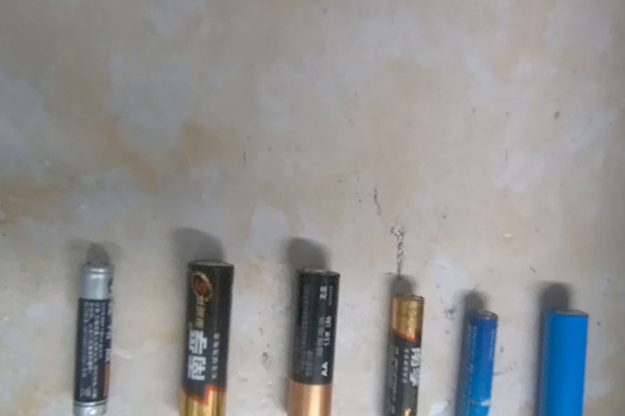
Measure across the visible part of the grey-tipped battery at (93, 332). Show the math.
Physical size ≈ 4.2 cm
Edges: (90, 415), (97, 263)
Apparent size = sqrt((97 - 90)^2 + (415 - 263)^2) = 152 px
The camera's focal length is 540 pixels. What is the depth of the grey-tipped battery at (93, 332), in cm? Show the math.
Distance from the camera = focal length * physical size / apparent size = 540 * 4.2 / 152 = 14.9 cm
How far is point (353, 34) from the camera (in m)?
0.173
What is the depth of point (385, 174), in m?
0.178
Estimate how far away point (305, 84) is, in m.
0.171
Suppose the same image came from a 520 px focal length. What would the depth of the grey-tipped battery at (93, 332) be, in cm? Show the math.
Distance from the camera = focal length * physical size / apparent size = 520 * 4.2 / 152 = 14.4 cm
